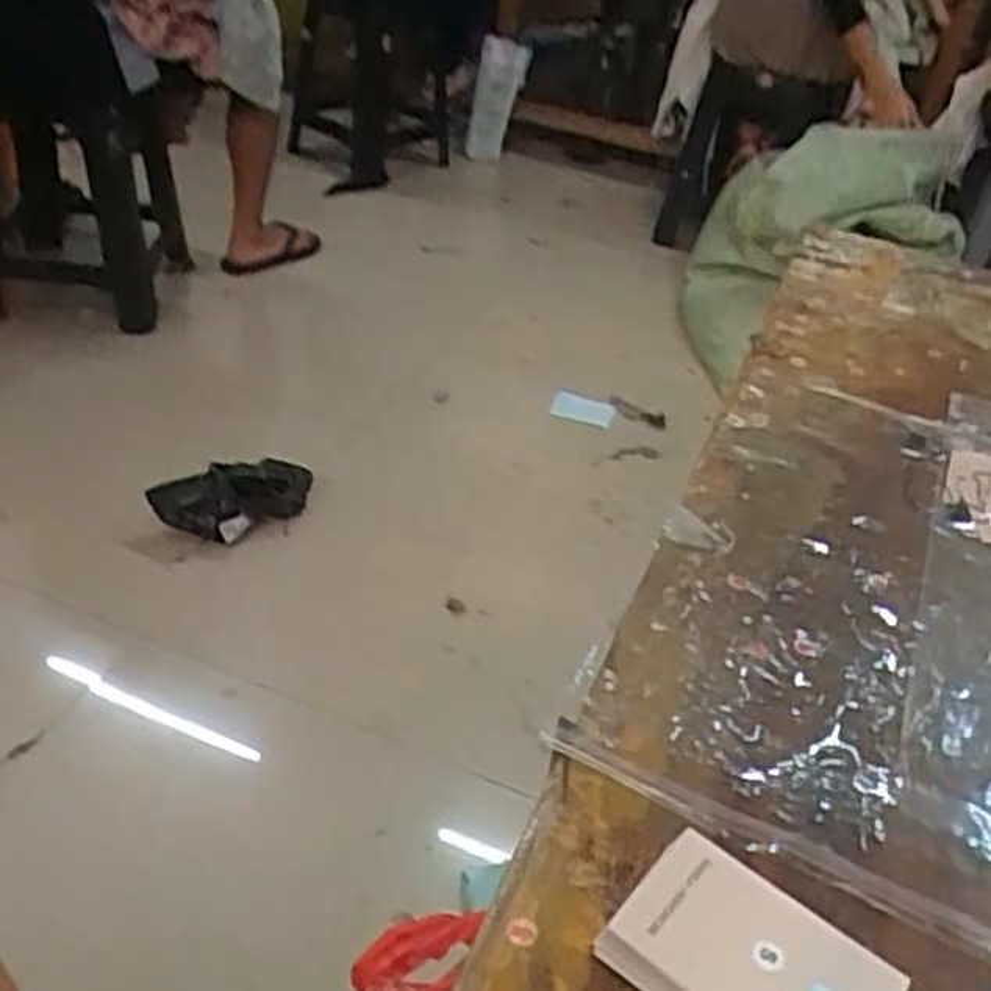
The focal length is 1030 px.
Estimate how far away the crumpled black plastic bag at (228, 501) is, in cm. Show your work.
Endpoints: (166, 525), (309, 469)
Real size ~ 21.4 cm
Apparent size = sqrt((309 - 166)**2 + (525 - 469)**2) = 154 px
Distance from the camera = focal length * real size / apparent size = 1030 * 21.4 / 154 = 143.1 cm
